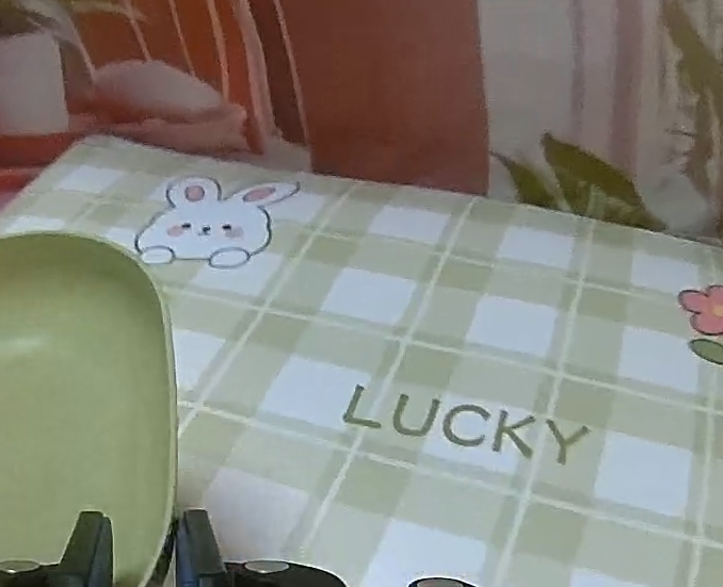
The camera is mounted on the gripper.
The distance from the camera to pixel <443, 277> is 372 millimetres.
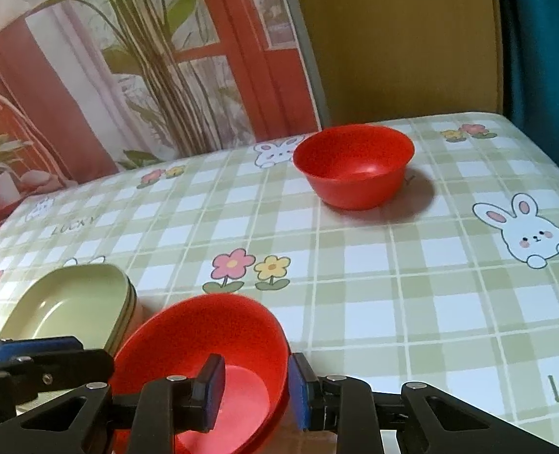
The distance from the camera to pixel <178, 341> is 206 millimetres.
